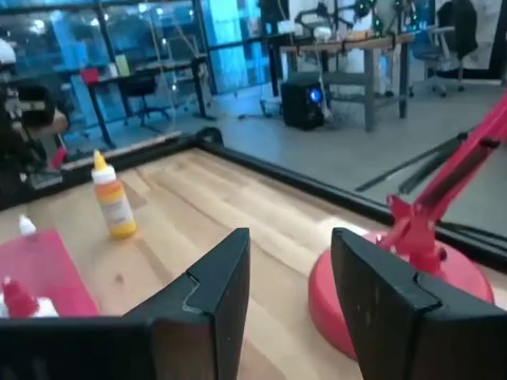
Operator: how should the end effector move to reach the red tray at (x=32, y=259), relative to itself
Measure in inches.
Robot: 10.1 left, 5.5 down and 8.5 forward
